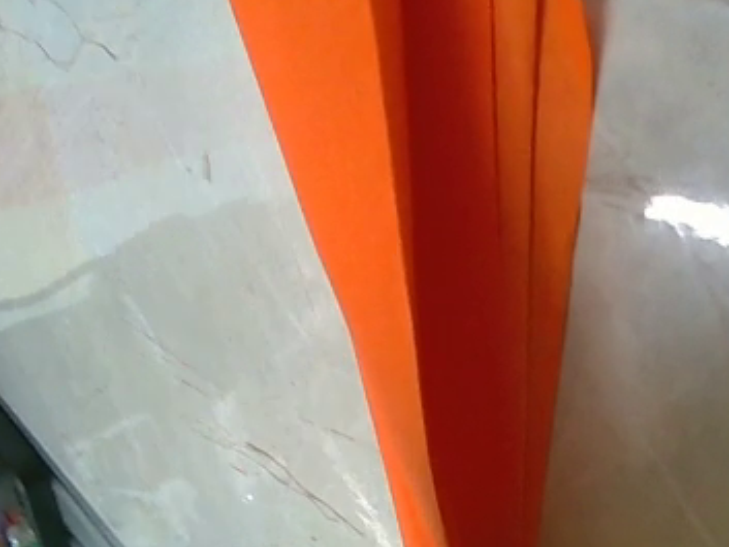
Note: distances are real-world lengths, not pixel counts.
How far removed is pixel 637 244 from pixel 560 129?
11 millimetres

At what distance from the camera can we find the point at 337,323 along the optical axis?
0.343 feet

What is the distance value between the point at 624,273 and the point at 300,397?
2.56 inches

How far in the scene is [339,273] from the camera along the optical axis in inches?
3.84

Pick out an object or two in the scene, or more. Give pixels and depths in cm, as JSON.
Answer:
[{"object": "paper plane", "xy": [463, 240], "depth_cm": 7.6}]

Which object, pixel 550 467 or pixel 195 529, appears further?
pixel 195 529

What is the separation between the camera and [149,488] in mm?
200

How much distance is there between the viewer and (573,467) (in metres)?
0.078

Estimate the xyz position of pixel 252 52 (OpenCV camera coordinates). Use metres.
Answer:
(-0.012, -0.025, 0.096)

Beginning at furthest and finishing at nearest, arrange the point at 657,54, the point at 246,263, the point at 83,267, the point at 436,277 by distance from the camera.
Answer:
the point at 83,267
the point at 246,263
the point at 436,277
the point at 657,54

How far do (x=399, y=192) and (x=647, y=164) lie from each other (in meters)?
0.026

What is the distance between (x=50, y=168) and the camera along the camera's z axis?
17.4 centimetres

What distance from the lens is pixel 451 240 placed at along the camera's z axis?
0.077m

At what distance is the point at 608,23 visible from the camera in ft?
0.194

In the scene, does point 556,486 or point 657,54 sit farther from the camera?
point 556,486

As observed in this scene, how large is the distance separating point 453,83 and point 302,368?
0.057 metres

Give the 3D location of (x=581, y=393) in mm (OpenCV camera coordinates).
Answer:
(20, 11, 74)

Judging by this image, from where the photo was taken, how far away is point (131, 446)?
7.87 inches
